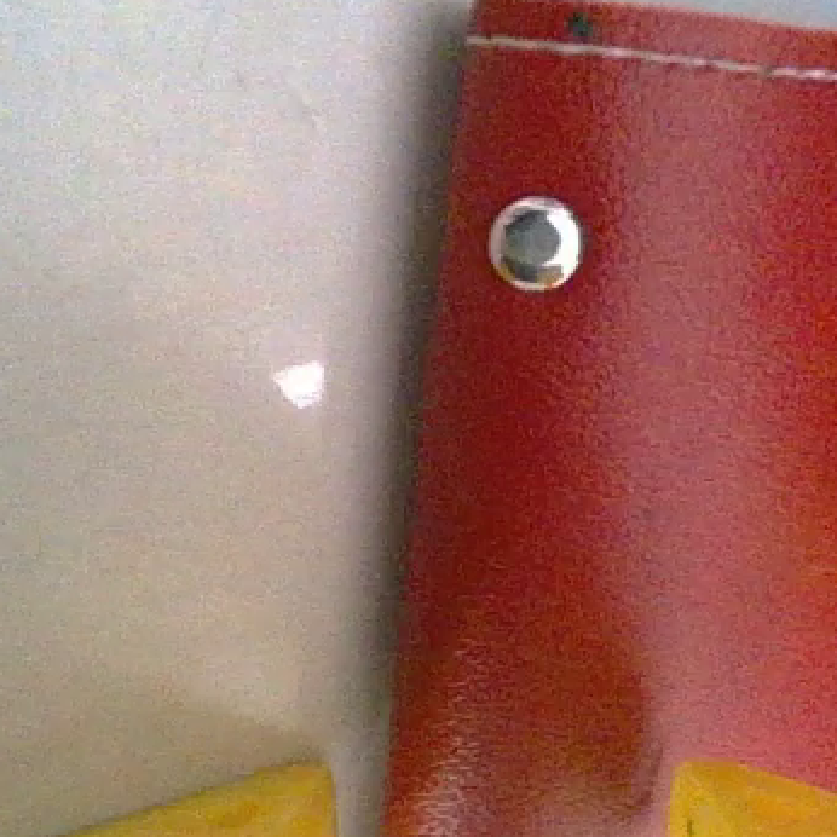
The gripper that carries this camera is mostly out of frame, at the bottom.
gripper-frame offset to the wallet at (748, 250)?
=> right: 0.019 metres, up: 0.055 metres and forward: 0.002 metres
